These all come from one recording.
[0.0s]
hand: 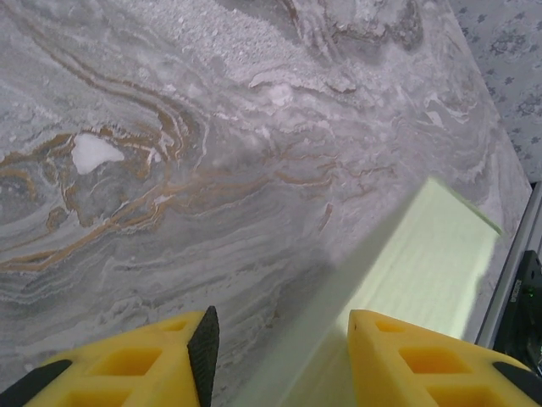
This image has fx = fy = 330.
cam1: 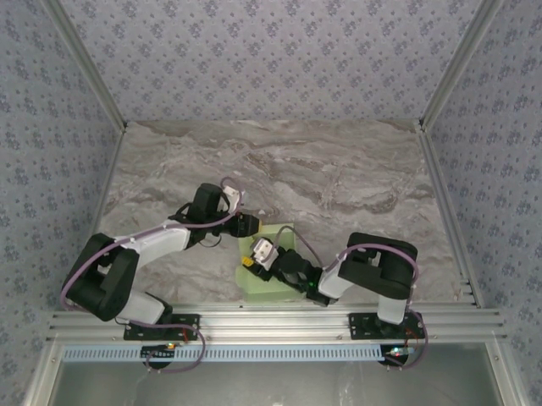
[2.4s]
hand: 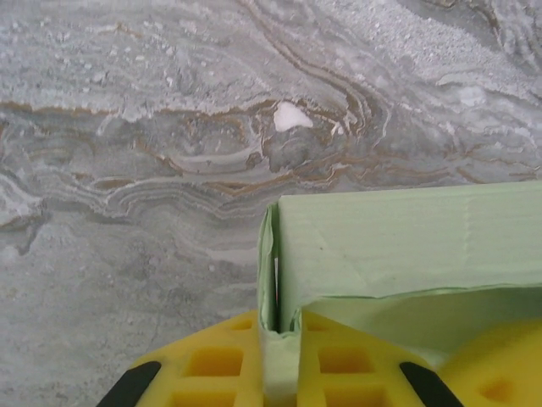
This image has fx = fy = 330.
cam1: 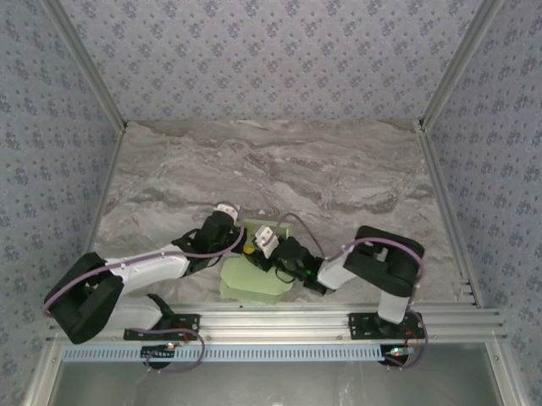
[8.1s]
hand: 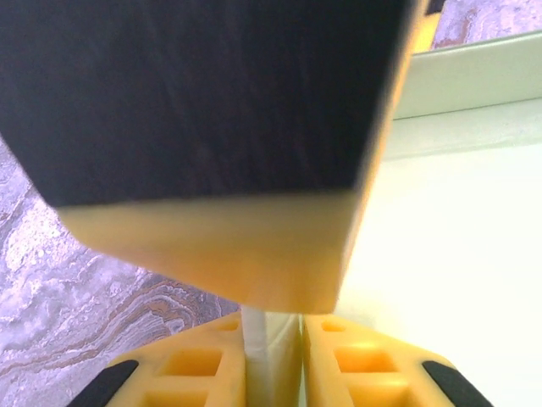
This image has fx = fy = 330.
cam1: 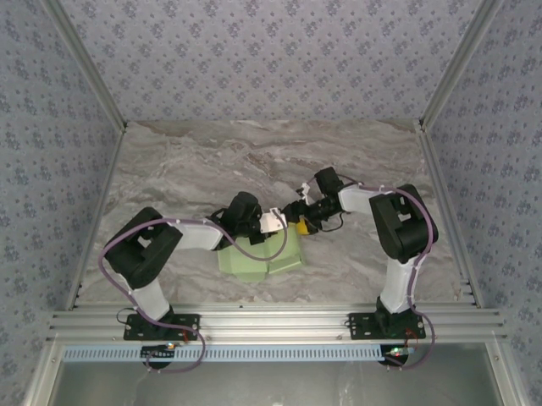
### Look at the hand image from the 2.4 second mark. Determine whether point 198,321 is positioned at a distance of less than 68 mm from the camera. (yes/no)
no

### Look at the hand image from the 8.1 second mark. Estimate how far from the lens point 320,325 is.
It's roughly 79 mm from the lens.

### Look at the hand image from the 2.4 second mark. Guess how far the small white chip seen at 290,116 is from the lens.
I'd say 179 mm.

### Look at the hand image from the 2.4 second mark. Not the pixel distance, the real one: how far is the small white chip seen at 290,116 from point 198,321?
Estimated: 112 mm.

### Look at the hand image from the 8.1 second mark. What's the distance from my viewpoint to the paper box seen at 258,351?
It's about 60 mm away.

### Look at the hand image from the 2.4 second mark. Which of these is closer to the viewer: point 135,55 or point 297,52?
Point 135,55 is nearer.

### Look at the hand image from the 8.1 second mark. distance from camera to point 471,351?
94 mm.

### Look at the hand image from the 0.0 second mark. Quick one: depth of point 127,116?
About 166 mm.

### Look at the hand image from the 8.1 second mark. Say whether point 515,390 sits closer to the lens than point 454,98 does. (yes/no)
yes

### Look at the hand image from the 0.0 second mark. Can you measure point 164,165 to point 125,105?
35 mm or so.

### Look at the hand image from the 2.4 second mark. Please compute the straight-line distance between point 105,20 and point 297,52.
About 104 mm.

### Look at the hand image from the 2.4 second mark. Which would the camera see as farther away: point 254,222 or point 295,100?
Point 295,100, it's more distant.

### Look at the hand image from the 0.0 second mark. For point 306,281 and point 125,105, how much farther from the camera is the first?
Looks like 45 mm.

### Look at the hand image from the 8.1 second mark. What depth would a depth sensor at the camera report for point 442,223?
Somewhere near 112 mm.

